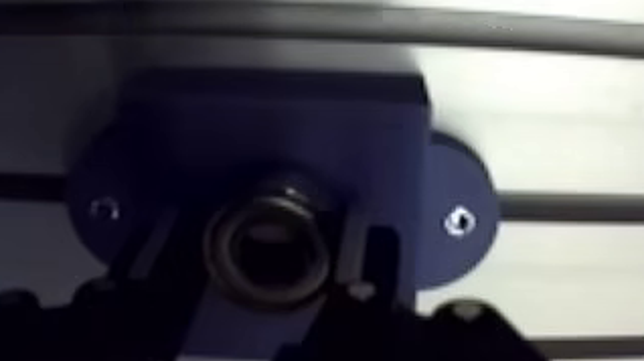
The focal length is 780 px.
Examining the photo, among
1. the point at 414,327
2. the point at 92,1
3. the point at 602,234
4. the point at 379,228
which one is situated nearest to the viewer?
the point at 414,327

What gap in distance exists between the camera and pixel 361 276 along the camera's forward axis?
0.16 m

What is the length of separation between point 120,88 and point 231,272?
61 mm

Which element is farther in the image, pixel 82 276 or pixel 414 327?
pixel 82 276

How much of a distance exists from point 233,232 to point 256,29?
5.5cm

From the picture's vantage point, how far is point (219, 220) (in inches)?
7.01

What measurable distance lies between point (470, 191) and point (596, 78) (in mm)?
46

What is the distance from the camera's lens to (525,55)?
0.20 metres

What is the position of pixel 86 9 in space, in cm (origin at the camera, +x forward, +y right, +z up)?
(20.1, -6.5, 4.6)

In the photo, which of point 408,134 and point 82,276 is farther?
point 82,276

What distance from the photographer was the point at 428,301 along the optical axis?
22.6 cm

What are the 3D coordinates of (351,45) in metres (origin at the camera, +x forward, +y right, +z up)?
(0.198, 0.007, 0.035)

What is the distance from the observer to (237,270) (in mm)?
181

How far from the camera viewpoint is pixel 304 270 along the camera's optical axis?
180 mm

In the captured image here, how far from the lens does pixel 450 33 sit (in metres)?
0.20

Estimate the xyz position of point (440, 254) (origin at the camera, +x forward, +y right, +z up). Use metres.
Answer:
(0.207, 0.032, -0.020)

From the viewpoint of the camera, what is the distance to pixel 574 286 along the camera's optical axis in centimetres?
22.4

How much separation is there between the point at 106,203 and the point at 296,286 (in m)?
0.06

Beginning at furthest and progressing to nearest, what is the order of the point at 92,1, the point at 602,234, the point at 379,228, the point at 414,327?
the point at 602,234
the point at 92,1
the point at 379,228
the point at 414,327

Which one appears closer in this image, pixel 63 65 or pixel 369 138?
pixel 369 138

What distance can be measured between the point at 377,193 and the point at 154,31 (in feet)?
0.24

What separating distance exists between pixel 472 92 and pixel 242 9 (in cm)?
6.4

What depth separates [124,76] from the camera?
0.20 m
